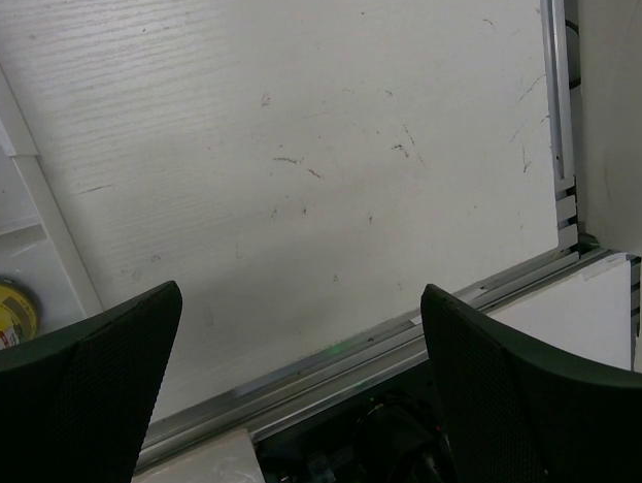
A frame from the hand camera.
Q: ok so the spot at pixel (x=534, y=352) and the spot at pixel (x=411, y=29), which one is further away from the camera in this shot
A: the spot at pixel (x=411, y=29)
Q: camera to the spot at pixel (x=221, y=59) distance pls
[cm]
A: roughly 24.0 centimetres
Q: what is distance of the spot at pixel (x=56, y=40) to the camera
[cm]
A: roughly 20.9 centimetres
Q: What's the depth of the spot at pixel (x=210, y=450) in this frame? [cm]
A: roughly 28.0 centimetres
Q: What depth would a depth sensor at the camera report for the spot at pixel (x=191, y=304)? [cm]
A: roughly 26.1 centimetres
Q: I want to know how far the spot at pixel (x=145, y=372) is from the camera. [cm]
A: roughly 11.8 centimetres
